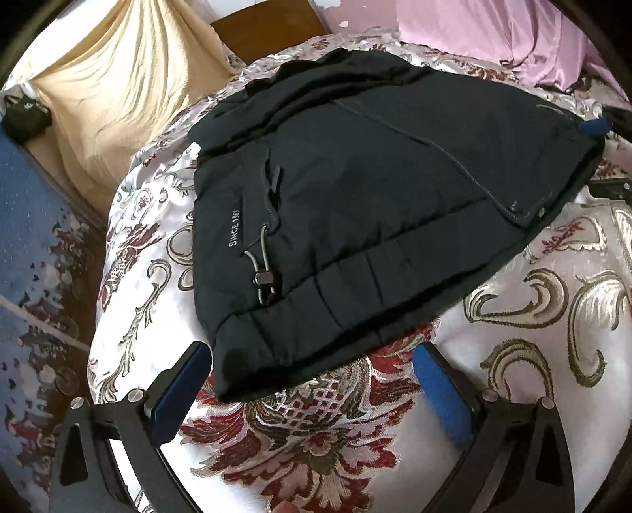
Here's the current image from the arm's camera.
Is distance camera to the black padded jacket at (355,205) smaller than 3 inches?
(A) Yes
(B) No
B

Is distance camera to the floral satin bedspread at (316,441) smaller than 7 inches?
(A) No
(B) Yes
B

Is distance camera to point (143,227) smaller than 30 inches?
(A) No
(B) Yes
B

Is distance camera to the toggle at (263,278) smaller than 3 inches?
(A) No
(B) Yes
A

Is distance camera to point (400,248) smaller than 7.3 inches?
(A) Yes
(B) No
A

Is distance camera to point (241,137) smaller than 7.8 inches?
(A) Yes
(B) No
B

